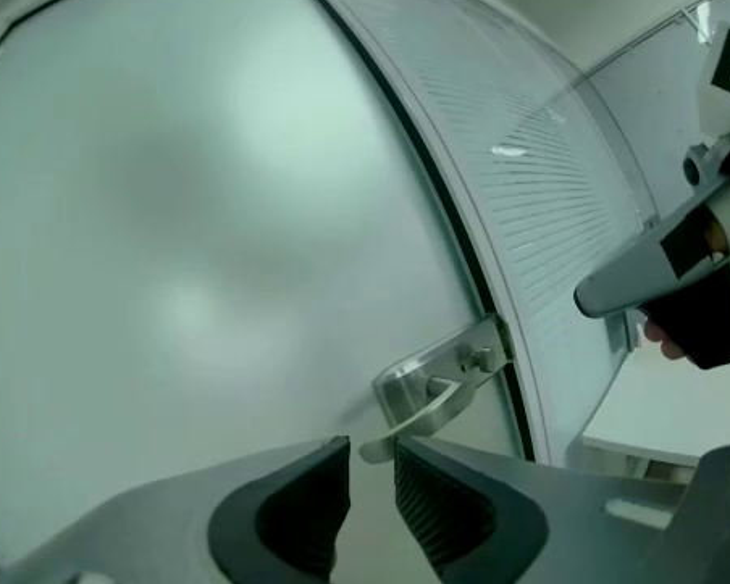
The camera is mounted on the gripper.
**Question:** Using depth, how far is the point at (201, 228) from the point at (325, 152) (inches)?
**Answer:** 6.5 inches.

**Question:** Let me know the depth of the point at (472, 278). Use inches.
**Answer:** 12.2 inches.

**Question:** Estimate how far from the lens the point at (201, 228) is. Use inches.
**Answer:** 8.3 inches.

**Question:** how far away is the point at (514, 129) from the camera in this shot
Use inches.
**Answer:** 17.6 inches.

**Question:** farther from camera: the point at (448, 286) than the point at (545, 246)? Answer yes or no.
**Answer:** No.

